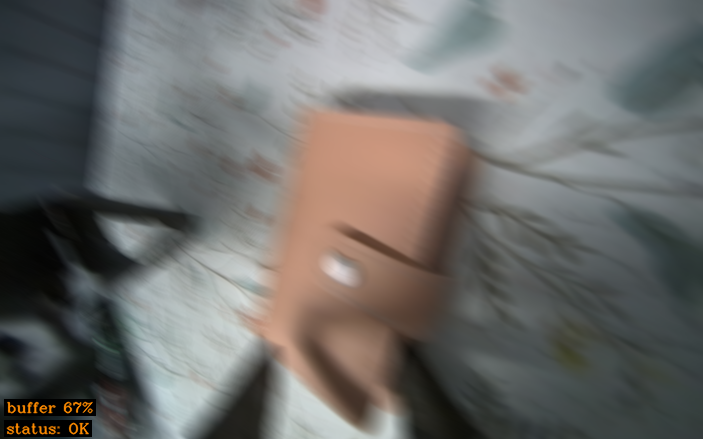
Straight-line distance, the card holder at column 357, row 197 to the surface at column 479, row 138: 4.9 centimetres.
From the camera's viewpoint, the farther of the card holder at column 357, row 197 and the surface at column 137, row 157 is the surface at column 137, row 157.
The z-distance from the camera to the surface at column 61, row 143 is 43.4 centimetres.
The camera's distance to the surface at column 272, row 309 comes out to 11.6 centimetres.
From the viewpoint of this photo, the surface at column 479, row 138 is 9.0 centimetres away.
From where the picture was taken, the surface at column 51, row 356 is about 7.1 centimetres away.
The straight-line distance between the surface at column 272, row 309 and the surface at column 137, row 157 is 32.0 centimetres.
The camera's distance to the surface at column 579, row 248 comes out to 7.3 centimetres.
